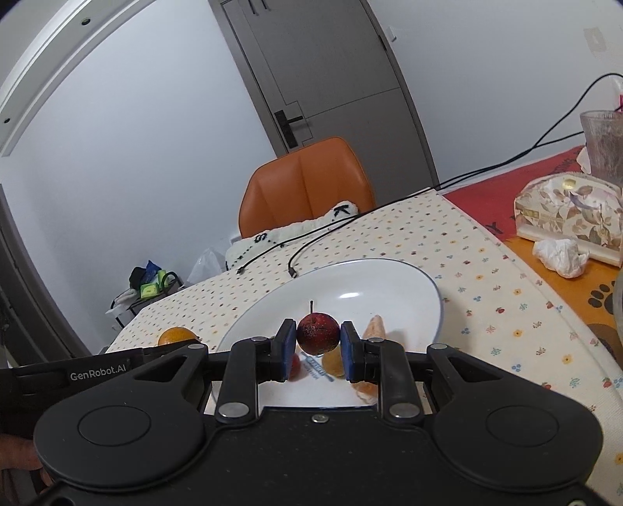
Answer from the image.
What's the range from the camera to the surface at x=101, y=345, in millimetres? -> Roughly 2186 mm.
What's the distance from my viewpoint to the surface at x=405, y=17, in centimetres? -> Roughly 101.5 cm.
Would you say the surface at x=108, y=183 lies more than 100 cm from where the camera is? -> Yes.
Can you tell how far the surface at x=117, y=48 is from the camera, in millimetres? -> Roughly 1243 mm.
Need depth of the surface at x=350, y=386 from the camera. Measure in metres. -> Roughly 0.207 m.
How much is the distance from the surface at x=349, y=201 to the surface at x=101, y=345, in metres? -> Roughly 2.838 m.
